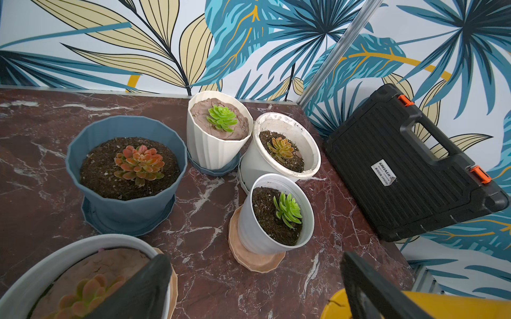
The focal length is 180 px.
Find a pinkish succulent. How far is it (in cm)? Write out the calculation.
Pixel: (141, 163)
Opposite edges: (138, 185), (139, 146)
Apparent size = √((139 − 138)² + (185 − 146)²) = 39 px
True size ≈ 5.6 cm
Depth = focal length × true size ÷ apparent size = 180 × 5.6 ÷ 39 = 25.8 cm
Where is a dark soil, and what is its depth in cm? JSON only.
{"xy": [286, 235], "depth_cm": 31.8}
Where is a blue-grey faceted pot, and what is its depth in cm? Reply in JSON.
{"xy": [142, 209], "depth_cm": 23.9}
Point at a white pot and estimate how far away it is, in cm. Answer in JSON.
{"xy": [256, 240], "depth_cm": 29.3}
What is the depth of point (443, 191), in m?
0.432
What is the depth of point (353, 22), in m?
0.648
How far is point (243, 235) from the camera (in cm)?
32.5
